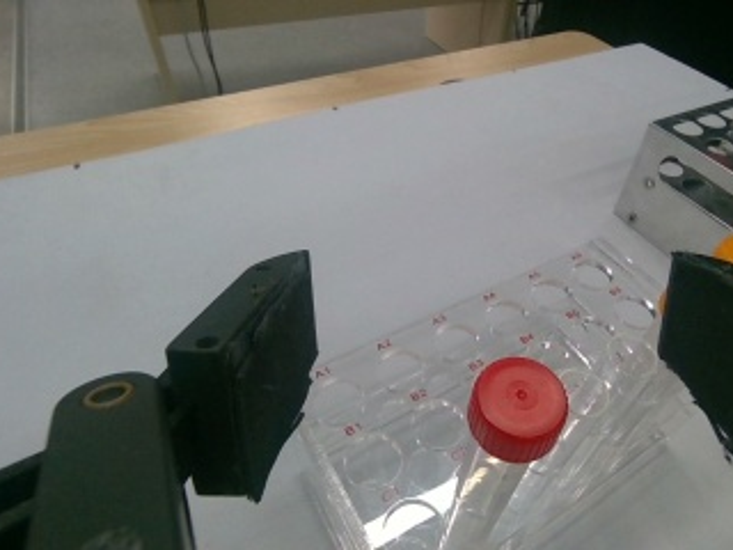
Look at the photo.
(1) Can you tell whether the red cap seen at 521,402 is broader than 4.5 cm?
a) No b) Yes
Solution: a
